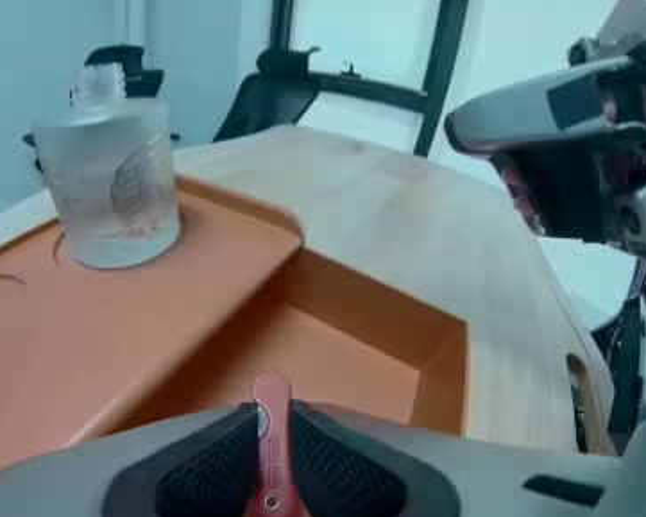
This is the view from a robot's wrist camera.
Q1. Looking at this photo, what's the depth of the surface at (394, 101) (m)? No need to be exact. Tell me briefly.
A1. The surface at (394, 101) is at a depth of 1.23m.

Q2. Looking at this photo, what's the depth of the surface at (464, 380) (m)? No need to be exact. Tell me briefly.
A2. The surface at (464, 380) is at a depth of 0.12m.

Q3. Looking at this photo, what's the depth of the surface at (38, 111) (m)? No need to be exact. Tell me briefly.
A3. The surface at (38, 111) is at a depth of 0.91m.

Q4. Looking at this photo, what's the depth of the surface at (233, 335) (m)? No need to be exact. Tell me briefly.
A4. The surface at (233, 335) is at a depth of 0.17m.

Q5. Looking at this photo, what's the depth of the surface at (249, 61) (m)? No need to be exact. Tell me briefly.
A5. The surface at (249, 61) is at a depth of 1.17m.

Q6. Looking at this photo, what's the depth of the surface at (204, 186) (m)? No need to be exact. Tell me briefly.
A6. The surface at (204, 186) is at a depth of 0.17m.

